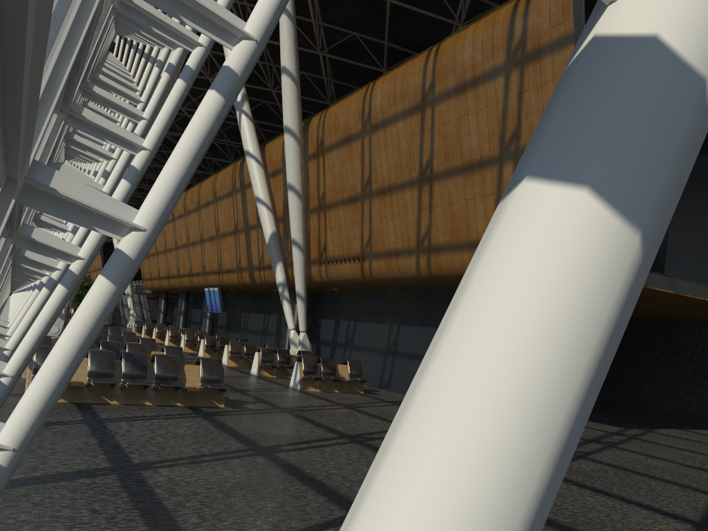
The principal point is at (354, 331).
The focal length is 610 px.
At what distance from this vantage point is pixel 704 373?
21.0 meters

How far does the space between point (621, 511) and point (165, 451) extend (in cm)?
521

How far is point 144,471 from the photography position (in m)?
6.20

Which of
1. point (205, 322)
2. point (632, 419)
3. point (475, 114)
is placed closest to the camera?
point (475, 114)

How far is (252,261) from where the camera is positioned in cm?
2475

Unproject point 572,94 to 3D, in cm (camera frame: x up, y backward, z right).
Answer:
(20, -50, 18)

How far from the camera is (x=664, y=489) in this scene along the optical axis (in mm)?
8112

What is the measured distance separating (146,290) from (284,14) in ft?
110

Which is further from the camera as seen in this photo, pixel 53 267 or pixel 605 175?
pixel 53 267

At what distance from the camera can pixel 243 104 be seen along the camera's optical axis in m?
21.6

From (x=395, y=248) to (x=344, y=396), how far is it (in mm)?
3987

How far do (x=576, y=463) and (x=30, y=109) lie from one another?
9.21 meters

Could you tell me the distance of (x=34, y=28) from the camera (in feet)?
3.37

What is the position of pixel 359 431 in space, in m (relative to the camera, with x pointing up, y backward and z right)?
(-1.66, -10.19, 0.10)

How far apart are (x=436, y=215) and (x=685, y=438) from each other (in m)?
7.69

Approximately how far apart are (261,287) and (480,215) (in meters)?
14.6

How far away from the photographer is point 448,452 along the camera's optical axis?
1.38 ft

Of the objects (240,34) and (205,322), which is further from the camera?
(205,322)

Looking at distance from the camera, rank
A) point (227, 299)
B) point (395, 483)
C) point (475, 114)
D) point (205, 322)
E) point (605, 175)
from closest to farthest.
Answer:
point (395, 483), point (605, 175), point (475, 114), point (227, 299), point (205, 322)

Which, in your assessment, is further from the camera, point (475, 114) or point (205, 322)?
point (205, 322)

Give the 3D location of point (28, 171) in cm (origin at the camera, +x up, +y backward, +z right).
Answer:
(70, -267, -143)

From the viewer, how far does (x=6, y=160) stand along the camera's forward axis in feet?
7.56

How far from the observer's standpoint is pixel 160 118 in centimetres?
547
